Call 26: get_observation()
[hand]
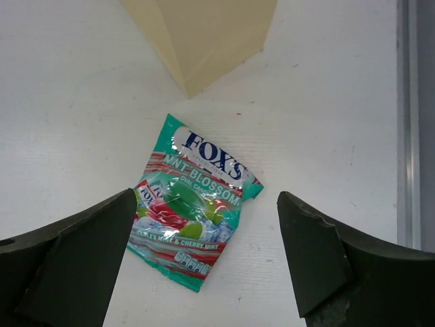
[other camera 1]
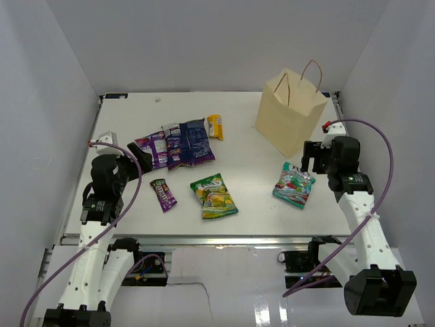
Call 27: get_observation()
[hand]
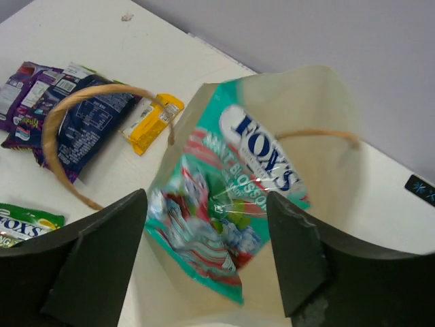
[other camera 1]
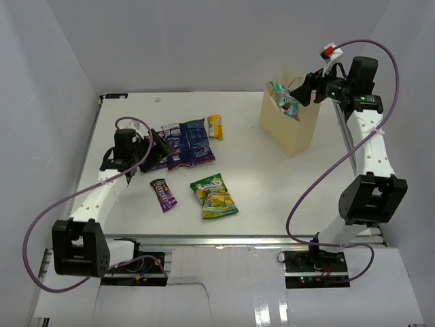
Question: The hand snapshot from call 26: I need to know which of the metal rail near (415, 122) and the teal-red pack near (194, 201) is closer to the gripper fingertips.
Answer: The teal-red pack.

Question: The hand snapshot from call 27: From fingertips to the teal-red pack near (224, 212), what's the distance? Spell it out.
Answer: Nine centimetres.

